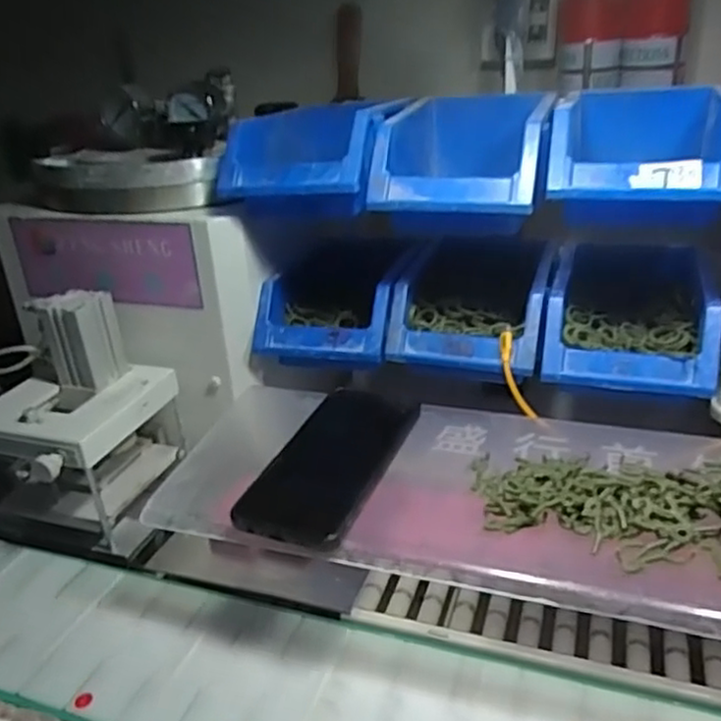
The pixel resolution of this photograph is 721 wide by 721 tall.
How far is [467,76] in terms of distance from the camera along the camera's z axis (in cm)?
83.9

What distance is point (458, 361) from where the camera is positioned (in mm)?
538

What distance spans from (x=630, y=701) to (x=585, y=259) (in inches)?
14.18

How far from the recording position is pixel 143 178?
1.913 feet

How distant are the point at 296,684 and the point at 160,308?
335mm

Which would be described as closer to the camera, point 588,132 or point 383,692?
point 383,692

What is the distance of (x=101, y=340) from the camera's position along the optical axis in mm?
590

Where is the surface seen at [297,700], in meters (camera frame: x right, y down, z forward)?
(-0.039, 0.208, 0.415)

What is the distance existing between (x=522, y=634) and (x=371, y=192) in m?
0.333

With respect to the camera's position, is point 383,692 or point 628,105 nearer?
point 383,692

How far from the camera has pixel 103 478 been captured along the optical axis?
595mm

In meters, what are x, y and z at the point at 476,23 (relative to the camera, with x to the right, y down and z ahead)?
(0.139, -0.404, 0.814)

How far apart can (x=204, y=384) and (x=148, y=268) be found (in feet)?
0.379

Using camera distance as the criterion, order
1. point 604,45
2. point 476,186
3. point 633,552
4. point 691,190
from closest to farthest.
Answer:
point 633,552, point 691,190, point 476,186, point 604,45

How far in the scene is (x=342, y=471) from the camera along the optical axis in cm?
46.0

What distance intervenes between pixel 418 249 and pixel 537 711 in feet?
1.352

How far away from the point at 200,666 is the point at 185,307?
0.294 meters

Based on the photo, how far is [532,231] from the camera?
64.3 cm

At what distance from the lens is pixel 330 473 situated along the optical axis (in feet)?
1.506

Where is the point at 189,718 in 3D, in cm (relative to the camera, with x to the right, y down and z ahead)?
(-10.4, 21.7, 41.2)

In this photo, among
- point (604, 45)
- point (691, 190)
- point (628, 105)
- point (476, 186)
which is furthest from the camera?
point (604, 45)

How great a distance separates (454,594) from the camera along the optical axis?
499 mm

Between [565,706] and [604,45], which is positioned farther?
[604,45]
